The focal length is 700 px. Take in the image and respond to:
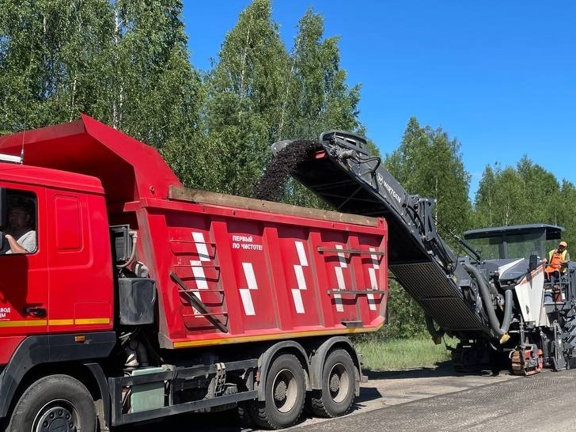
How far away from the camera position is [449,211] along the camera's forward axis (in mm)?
33277

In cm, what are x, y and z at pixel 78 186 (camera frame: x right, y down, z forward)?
(-205, -29, 683)

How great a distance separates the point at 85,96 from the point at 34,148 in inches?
431

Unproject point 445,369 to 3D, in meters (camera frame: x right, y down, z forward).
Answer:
(3.98, 3.87, 17.49)

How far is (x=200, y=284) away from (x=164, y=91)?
1237 centimetres

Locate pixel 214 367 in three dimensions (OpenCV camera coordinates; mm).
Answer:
(-867, 1775, 8041)

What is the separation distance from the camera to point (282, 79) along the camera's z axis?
1098 inches

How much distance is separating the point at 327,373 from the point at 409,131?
37.5m

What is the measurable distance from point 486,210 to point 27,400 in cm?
4120

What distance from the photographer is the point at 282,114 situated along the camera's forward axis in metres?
28.4

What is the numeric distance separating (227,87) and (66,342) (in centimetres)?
2194

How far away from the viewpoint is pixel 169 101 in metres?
19.4

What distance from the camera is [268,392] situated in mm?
8689

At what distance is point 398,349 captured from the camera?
71.1 ft

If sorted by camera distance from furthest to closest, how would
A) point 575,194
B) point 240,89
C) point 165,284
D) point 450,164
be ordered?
point 575,194 → point 450,164 → point 240,89 → point 165,284

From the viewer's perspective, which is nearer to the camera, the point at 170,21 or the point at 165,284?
the point at 165,284

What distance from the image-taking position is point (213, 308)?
7.96 metres

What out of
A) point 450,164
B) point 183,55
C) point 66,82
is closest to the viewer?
point 66,82

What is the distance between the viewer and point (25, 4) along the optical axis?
17180mm

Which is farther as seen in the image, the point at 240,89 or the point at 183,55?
the point at 240,89

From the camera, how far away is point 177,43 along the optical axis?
22.6m

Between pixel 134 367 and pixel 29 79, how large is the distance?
1127cm

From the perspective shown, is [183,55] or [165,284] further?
[183,55]
